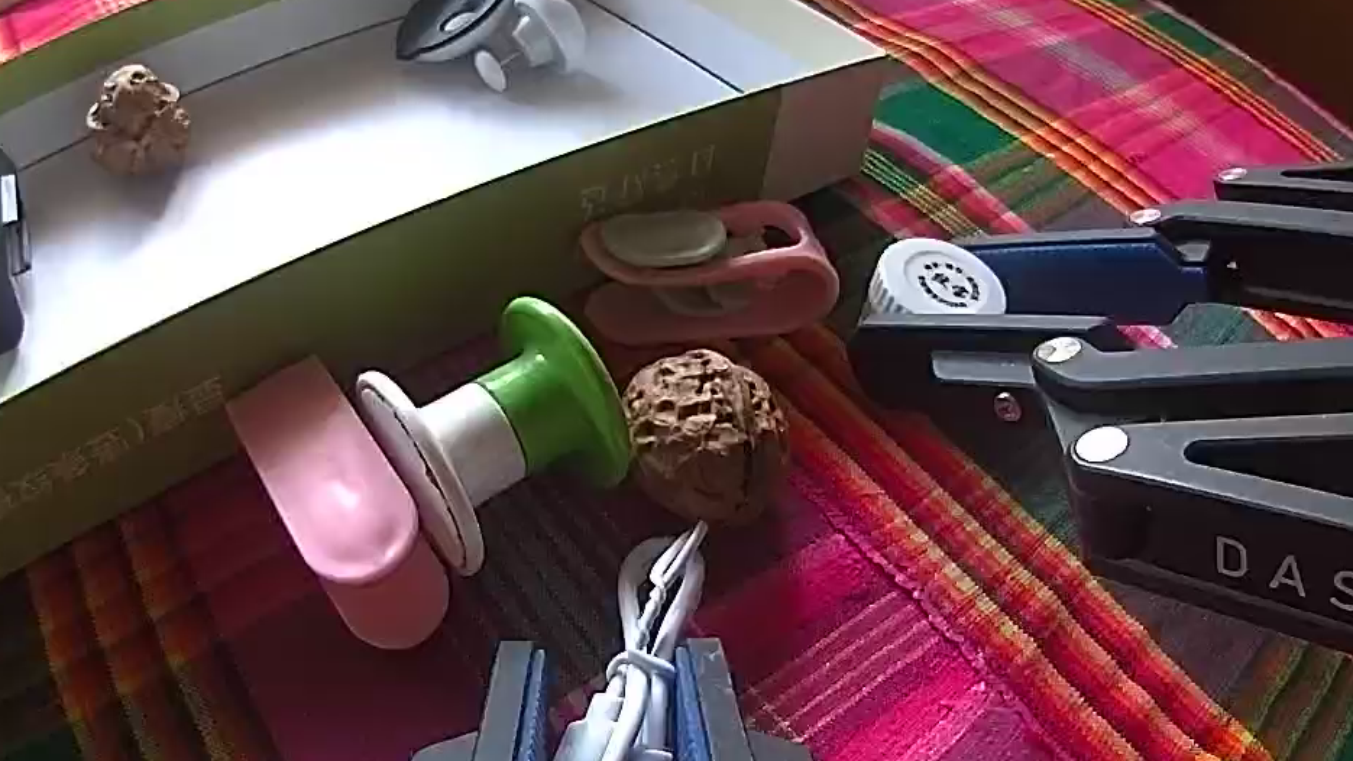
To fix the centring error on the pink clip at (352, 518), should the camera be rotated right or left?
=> Left
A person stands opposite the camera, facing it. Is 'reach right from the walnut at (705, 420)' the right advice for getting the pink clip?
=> Yes
